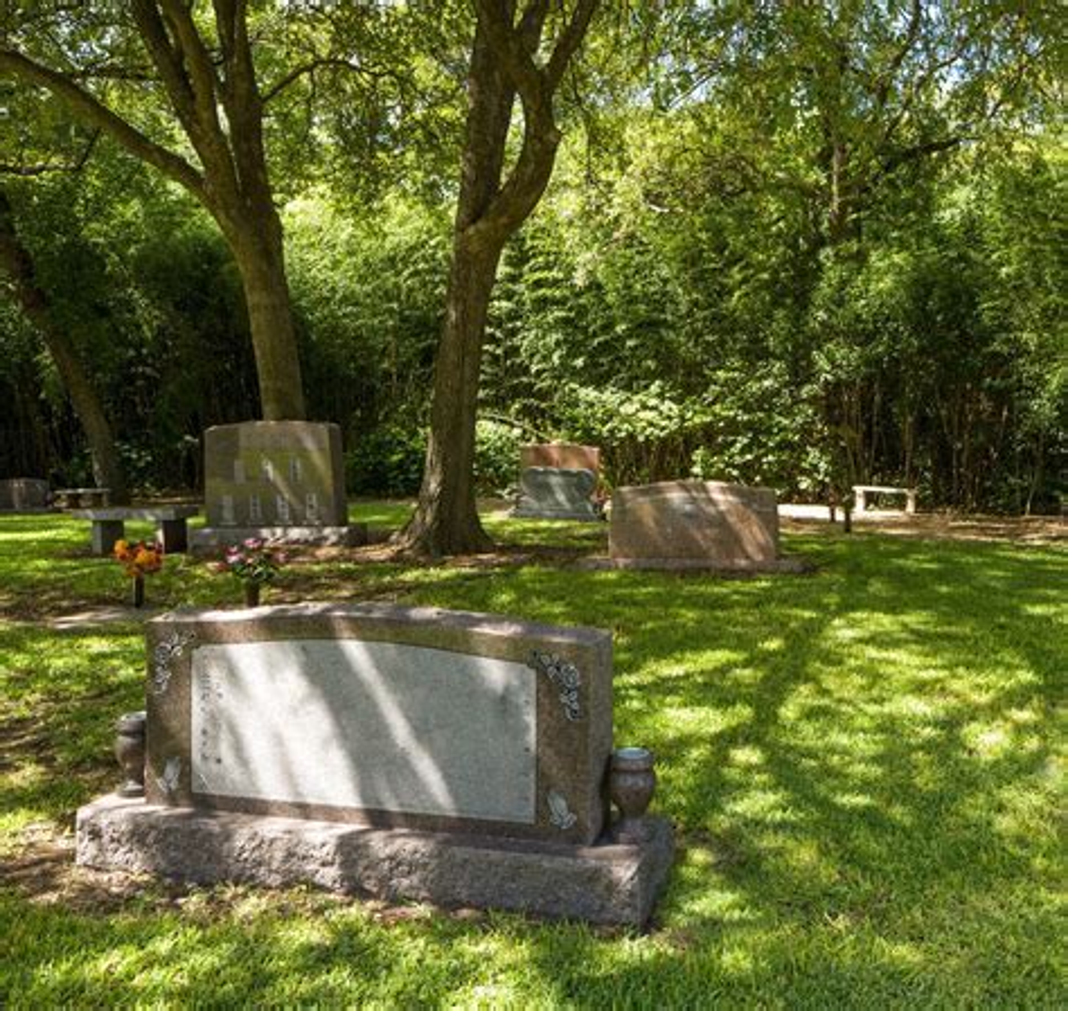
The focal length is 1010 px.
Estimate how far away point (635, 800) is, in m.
3.336
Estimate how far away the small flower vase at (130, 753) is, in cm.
374.2
